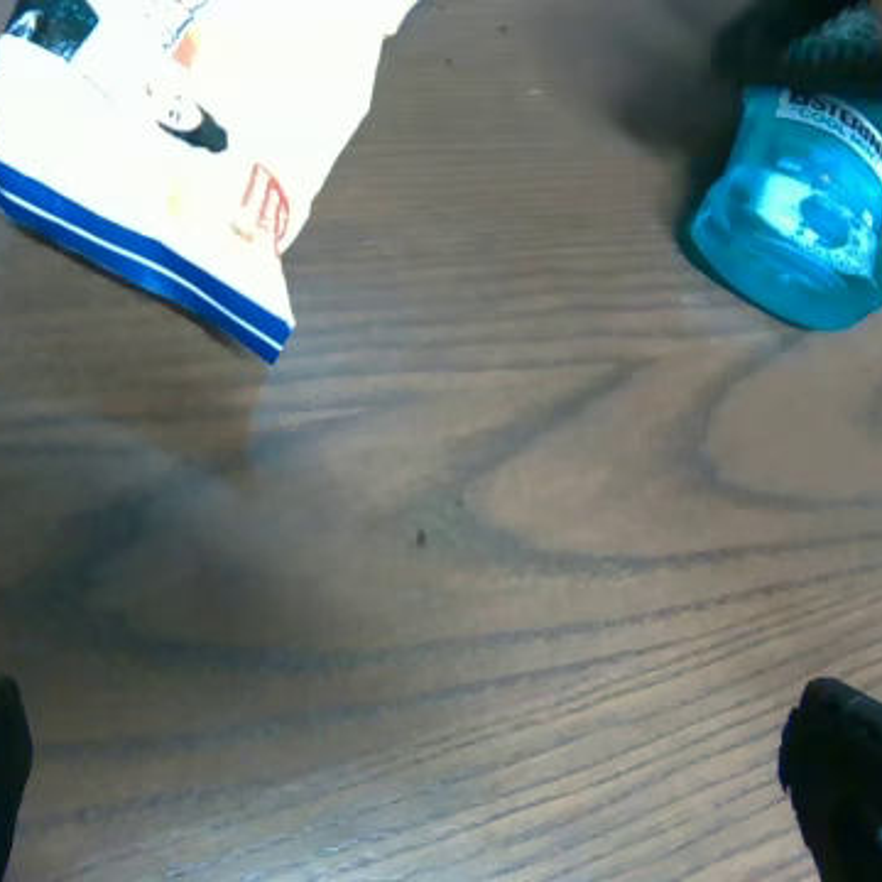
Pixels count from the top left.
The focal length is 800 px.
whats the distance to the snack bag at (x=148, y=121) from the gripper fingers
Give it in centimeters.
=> 15.5 cm
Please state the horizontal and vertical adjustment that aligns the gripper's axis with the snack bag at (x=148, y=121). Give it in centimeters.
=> left: 6.0 cm; up: 5.8 cm
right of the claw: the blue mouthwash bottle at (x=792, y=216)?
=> yes
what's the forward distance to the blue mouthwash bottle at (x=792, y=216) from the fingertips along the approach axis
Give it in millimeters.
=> 220 mm
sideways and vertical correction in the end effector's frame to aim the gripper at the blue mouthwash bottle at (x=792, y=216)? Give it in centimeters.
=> right: 14.0 cm; up: 2.0 cm
